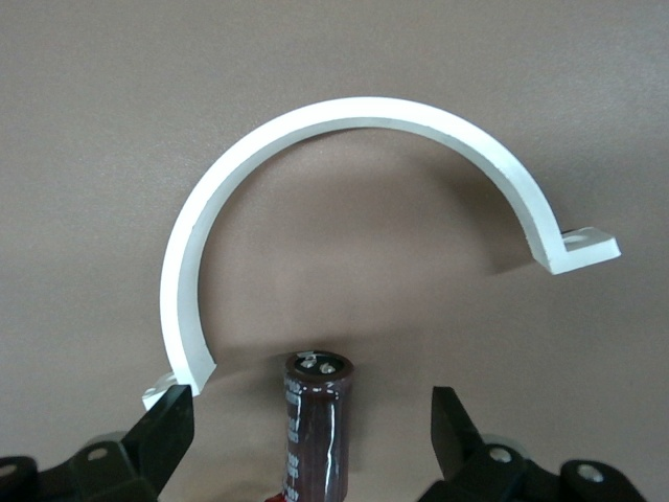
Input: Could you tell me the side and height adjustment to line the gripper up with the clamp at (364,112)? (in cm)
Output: 2.0 cm to the right / 11.5 cm up
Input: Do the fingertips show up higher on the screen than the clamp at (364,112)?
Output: no
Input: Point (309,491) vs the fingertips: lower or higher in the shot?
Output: lower
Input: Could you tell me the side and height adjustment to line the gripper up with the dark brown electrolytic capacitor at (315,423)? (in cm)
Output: 0.1 cm to the right / 0.5 cm down
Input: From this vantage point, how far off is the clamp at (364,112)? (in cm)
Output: 14.5 cm
